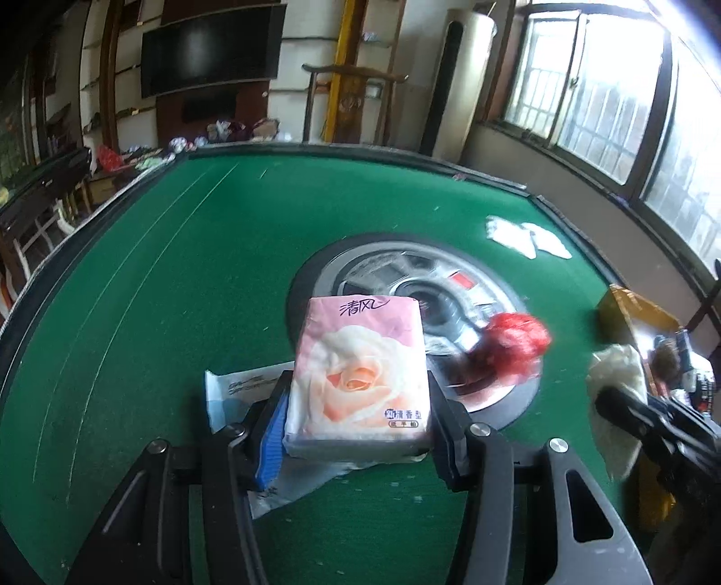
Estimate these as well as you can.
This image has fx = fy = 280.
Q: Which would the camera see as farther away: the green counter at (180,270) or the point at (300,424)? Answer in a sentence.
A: Of the green counter at (180,270) and the point at (300,424), the more remote from the camera is the green counter at (180,270).
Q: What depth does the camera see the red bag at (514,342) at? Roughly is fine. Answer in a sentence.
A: The photo places the red bag at (514,342) at a depth of 17 cm.
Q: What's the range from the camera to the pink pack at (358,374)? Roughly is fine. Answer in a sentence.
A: From where the picture was taken, the pink pack at (358,374) is about 11 cm away.
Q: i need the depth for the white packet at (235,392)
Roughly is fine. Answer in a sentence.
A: The distance between the lens and the white packet at (235,392) is 15 cm.
